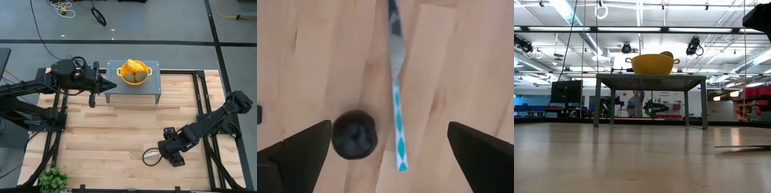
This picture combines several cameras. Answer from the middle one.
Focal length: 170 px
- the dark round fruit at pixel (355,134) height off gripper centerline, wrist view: 1.9 in down.
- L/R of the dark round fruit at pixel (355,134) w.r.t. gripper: Left.
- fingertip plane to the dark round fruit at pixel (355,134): 2.6 in.
